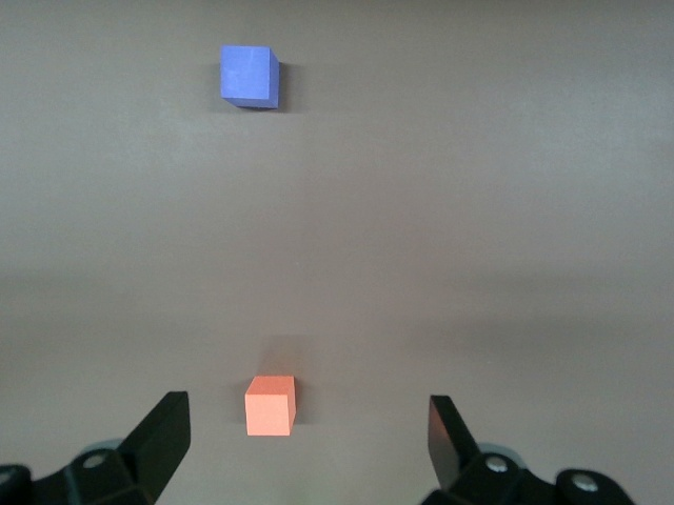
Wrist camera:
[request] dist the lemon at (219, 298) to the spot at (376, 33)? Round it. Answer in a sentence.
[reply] This photo doesn't show any lemon.
[request] Locate an orange block with one point.
[reply] (269, 405)
